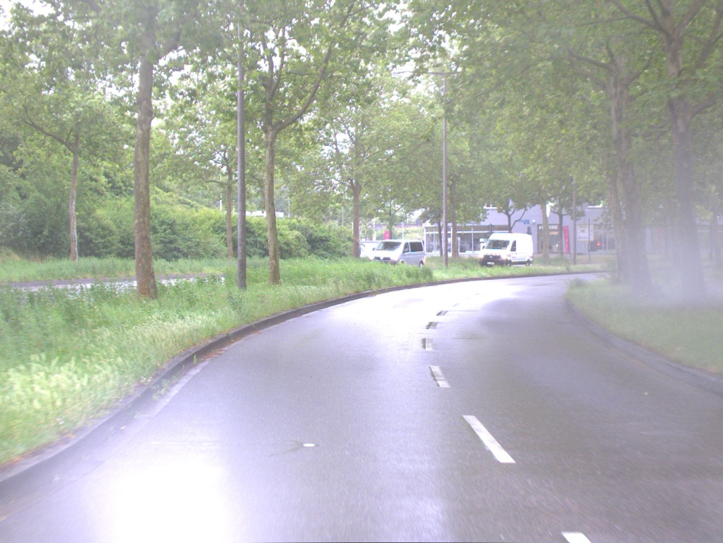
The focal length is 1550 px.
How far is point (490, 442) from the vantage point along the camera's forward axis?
12.2 metres

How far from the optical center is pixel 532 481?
10450 mm

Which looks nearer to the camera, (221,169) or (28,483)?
(28,483)

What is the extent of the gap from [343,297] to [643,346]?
680 inches

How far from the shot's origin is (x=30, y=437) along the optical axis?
10279 millimetres

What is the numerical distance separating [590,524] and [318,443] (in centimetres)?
367

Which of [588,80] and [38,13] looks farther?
[588,80]

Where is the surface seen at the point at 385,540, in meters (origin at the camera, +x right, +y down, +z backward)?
(0.13, 1.41, -8.17)

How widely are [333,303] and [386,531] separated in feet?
95.2

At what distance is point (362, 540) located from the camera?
8201 millimetres

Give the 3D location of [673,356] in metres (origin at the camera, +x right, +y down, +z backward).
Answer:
(4.16, 1.13, -20.57)

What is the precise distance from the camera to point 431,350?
879 inches

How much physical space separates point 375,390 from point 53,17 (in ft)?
56.4

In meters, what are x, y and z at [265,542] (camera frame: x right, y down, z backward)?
(-0.50, 1.40, -8.08)

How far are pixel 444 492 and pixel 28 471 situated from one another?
2.61 m

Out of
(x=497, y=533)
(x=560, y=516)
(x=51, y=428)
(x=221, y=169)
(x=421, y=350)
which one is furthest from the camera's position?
(x=221, y=169)

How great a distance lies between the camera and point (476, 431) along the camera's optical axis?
1309 centimetres

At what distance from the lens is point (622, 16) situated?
119ft

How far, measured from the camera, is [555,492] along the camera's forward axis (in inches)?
387

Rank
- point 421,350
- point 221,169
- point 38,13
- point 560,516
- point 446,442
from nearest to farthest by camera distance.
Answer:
1. point 560,516
2. point 446,442
3. point 421,350
4. point 38,13
5. point 221,169

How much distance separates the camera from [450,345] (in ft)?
77.9

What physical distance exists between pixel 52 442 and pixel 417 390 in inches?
268

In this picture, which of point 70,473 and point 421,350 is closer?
point 70,473
